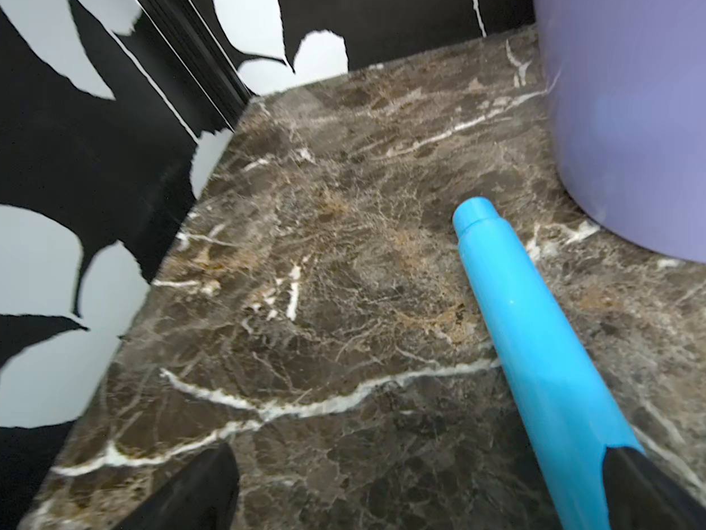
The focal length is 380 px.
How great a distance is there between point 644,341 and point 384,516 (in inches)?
5.16

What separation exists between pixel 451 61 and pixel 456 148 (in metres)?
0.119

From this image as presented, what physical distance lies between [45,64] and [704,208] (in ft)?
1.411

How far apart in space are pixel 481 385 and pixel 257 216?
21.6cm

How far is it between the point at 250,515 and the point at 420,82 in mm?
316

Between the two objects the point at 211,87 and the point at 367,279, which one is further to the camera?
the point at 211,87

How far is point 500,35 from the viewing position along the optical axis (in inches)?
12.82

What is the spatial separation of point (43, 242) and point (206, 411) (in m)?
0.184

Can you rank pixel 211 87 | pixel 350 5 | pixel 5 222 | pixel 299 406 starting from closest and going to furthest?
pixel 299 406 → pixel 5 222 → pixel 350 5 → pixel 211 87

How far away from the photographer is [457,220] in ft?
0.658

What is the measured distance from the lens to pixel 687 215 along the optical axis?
0.138 meters

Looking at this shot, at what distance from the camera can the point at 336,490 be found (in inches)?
6.90

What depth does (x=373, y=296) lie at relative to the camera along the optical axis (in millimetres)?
225

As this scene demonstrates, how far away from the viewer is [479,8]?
1.138ft

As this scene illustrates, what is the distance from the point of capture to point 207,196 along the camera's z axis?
360mm

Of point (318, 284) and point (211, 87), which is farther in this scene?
point (211, 87)

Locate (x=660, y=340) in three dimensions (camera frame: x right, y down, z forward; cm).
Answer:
(13.3, 3.1, 14.6)

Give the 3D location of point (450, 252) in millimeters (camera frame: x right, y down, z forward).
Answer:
(59, -7, 218)

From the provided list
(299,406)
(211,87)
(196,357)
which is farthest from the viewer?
(211,87)

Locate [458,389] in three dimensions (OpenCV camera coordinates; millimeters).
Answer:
(50, 55, 175)

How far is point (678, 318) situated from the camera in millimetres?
146

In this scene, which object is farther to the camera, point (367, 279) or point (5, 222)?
point (5, 222)

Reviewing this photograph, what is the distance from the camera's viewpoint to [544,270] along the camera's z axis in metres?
0.186
